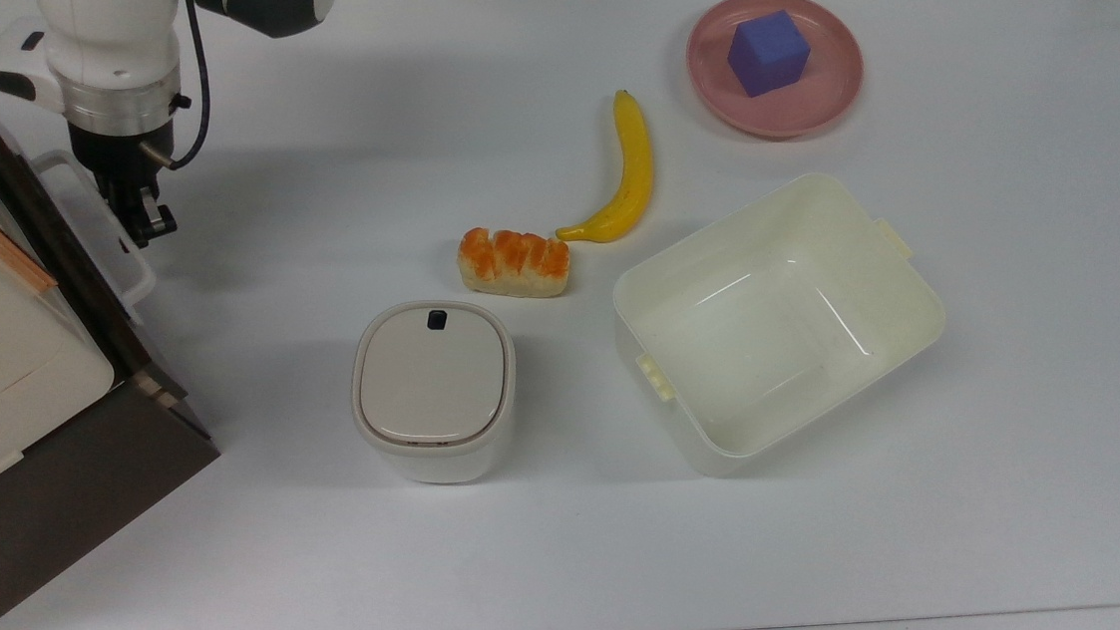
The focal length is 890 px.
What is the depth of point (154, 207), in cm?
72.2
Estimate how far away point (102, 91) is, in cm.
61.3
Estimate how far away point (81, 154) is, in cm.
67.8
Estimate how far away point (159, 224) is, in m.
0.724
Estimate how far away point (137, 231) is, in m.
0.734
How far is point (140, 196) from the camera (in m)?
0.711
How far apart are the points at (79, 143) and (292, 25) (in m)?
0.186
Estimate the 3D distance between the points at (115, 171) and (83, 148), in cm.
2.7
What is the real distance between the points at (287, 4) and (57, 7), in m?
0.144
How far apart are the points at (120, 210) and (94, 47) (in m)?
0.197
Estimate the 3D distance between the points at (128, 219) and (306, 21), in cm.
25.3
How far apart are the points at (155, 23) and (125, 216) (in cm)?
22.7
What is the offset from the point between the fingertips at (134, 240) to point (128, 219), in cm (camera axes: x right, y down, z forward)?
1.9, -1.6, -4.9
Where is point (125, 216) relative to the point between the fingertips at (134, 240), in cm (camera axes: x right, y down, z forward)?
2.0, -1.8, -5.5
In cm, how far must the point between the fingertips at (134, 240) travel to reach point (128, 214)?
6.2
